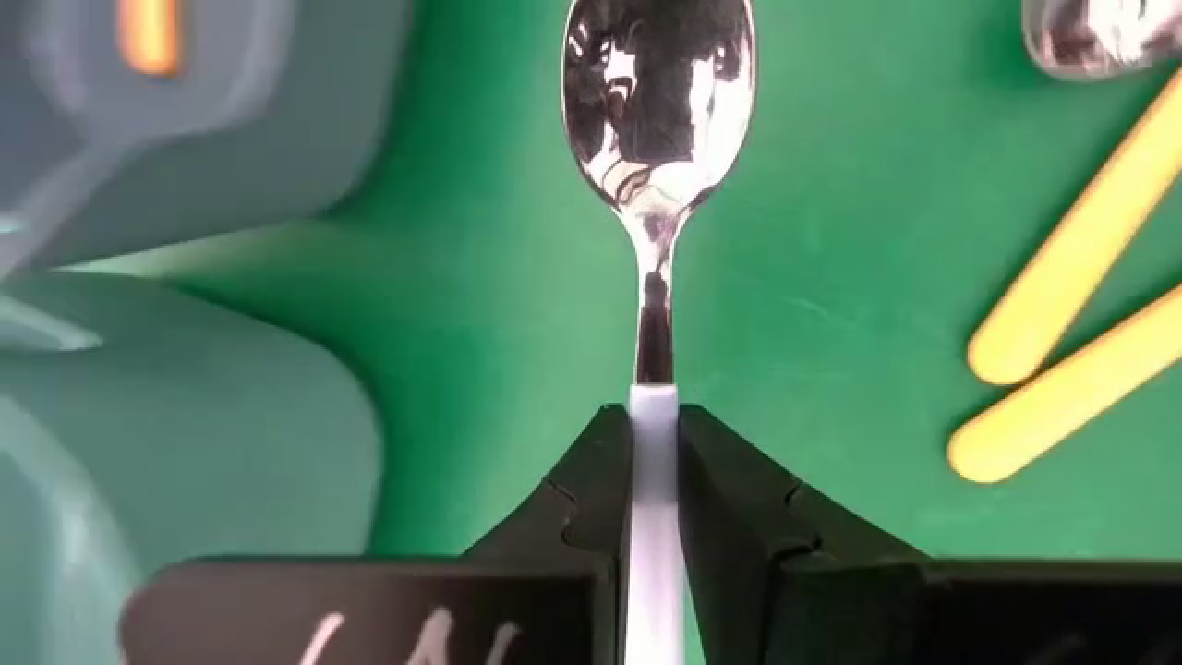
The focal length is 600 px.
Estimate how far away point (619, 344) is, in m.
0.204
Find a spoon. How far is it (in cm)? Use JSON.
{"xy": [658, 54], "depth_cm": 8.9}
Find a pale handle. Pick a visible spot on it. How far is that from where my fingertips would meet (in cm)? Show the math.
Where the fingertips would meet: at (651, 442), depth ≈ 11.0 cm
Pale handle: at (1020, 333), depth ≈ 16.8 cm
Forward = object depth - fingertip depth = 16.8 - 11.0 = 5.8 cm
Right of the fingertips ≈ 11.0 cm
Down from the fingertips ≈ -2.0 cm
Total distance = sqrt(forward^2 + right^2 + down^2) = sqrt(5.8^2 + 11.0^2 + (-2.0)^2) = 12.6 cm
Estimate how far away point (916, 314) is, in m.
0.180
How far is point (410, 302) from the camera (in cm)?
22.1
